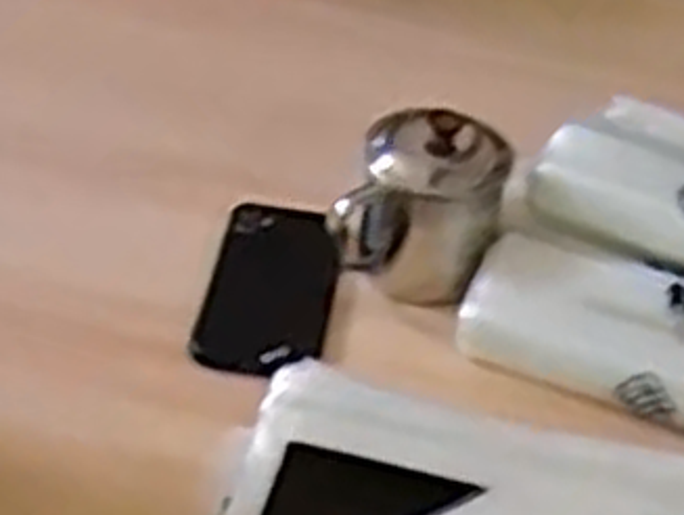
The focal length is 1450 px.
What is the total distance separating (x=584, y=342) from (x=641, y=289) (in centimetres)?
4.9

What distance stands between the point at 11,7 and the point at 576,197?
51.3cm

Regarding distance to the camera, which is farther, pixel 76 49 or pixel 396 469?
pixel 76 49

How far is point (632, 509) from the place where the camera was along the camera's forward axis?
29.71 inches

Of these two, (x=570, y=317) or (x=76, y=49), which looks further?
(x=76, y=49)

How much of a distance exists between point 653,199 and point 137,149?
418mm

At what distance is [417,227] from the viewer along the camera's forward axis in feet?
2.86

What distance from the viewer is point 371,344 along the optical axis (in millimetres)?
839

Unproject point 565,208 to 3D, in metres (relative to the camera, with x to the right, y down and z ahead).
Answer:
(0.135, -0.030, 0.871)

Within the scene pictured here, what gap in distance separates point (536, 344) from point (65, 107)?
45.1 cm

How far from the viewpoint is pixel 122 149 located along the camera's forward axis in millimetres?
1092

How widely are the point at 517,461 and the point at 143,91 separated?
492 millimetres

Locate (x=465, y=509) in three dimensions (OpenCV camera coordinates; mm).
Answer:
(64, 129, 749)

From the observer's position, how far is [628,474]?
30.38 inches

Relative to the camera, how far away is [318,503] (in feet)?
2.42

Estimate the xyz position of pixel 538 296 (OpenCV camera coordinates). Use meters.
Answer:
(0.115, 0.023, 0.848)

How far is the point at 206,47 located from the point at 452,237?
1.208 ft

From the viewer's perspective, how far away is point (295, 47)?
1.14m

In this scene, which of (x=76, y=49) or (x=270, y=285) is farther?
(x=76, y=49)

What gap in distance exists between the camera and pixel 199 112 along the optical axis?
44.14 inches

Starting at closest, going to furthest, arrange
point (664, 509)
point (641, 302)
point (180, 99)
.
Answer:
point (664, 509), point (641, 302), point (180, 99)

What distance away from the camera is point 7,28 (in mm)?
1132

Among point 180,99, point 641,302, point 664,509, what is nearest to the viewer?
point 664,509
